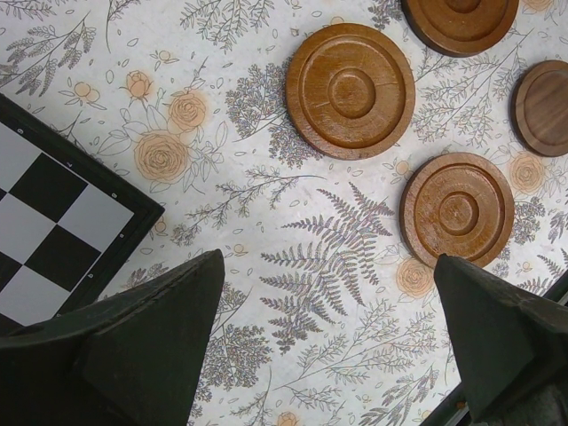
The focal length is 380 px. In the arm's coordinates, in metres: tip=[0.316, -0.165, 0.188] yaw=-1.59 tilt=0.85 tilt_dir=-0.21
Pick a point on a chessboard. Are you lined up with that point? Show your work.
Chessboard: pixel (56, 219)
Spot straight below the gripper: (288, 231)
Error right in the picture: about -0.163 m
Error up in the picture: about 0.012 m
Picture right, in the arm's axes = (cos(yaw), sin(yaw)) = (cos(-1.59), sin(-1.59)) = (-0.019, -1.000)
Picture up, in the arm's axes = (-sin(yaw), cos(yaw)) = (1.000, -0.019)
Move = error right * picture right + error up * picture up = -0.163 * (-0.019, -1.000) + 0.012 * (1.000, -0.019) = (0.015, 0.163) m
Goal = tip + move = (0.316, -0.165) + (0.015, 0.163) = (0.331, -0.002) m
Distance to move = sqrt(0.015^2 + 0.163^2) = 0.164 m
Lined up (within 0.02 m)? 0.164 >= 0.02, so no
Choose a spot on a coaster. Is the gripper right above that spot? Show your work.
Coaster: pixel (351, 88)
Spot straight below the gripper: (288, 231)
Error right in the picture: about 0.051 m
Error up in the picture: about 0.119 m
Picture right, in the arm's axes = (cos(yaw), sin(yaw)) = (cos(-1.59), sin(-1.59)) = (-0.019, -1.000)
Picture up, in the arm's axes = (-sin(yaw), cos(yaw)) = (1.000, -0.019)
Move = error right * picture right + error up * picture up = 0.051 * (-0.019, -1.000) + 0.119 * (1.000, -0.019) = (0.118, -0.053) m
Goal = tip + move = (0.316, -0.165) + (0.118, -0.053) = (0.434, -0.218) m
Distance to move = sqrt(0.118^2 + (-0.053)^2) = 0.129 m
Lined up (within 0.02 m)? 0.129 >= 0.02, so no
